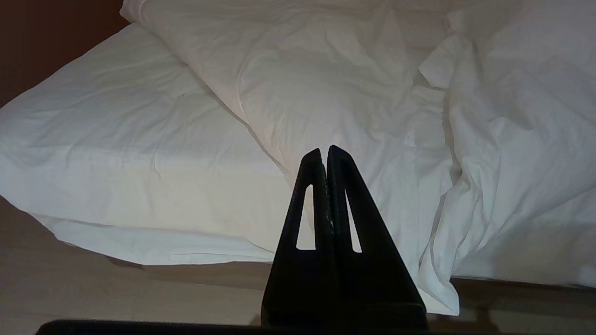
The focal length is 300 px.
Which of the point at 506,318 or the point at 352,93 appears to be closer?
the point at 352,93

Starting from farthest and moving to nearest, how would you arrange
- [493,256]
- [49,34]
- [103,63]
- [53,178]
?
[49,34] → [103,63] → [53,178] → [493,256]

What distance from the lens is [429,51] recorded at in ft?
2.084

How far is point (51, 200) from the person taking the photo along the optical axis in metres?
0.607

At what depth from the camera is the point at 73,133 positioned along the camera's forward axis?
1.774ft

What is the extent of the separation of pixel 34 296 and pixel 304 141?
100.1 centimetres

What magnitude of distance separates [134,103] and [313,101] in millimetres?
361

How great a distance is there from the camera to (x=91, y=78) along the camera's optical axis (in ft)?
2.136

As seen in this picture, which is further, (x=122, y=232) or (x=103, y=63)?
(x=103, y=63)

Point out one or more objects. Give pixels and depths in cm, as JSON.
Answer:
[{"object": "duvet", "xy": [349, 83], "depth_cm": 47.8}]

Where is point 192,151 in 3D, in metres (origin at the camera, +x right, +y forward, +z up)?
(-0.173, 0.497, 0.032)

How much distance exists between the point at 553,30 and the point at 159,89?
27.98 inches

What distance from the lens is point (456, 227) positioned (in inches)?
13.99

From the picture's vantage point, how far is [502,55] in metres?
0.509

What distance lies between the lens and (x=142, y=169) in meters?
0.515

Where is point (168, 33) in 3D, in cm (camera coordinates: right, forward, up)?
(-27.1, 63.7, 28.8)

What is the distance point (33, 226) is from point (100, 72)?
0.757 metres

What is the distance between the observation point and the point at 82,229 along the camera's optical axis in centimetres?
64.6
